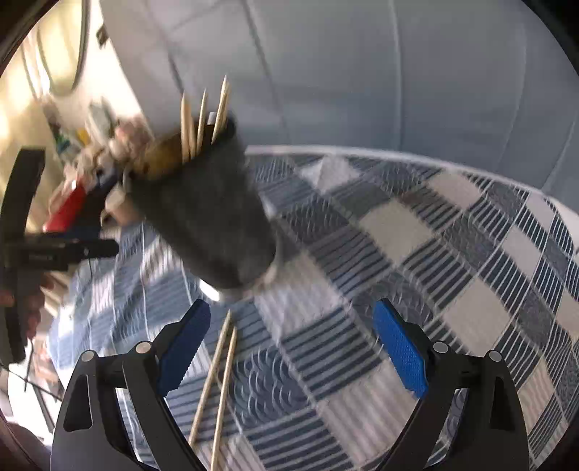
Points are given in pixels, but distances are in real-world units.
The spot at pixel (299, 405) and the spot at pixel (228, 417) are 3 inches apart.
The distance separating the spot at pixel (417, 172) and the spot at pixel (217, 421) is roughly 17 inches.
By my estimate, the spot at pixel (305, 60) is 10 inches from the camera.
